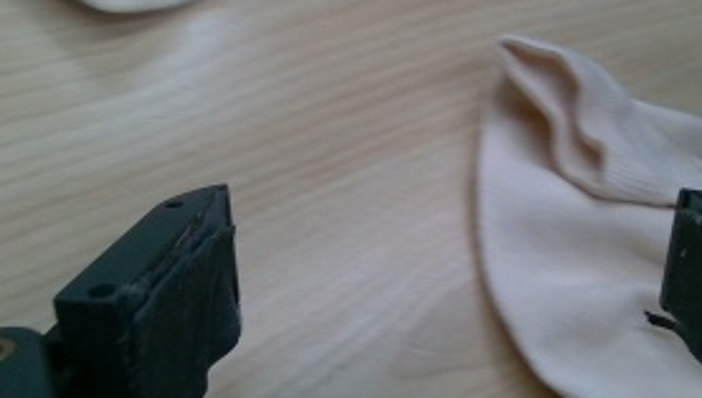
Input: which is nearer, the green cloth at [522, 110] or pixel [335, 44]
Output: no green cloth in view
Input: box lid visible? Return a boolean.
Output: false
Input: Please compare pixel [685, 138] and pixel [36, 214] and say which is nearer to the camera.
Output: pixel [36, 214]
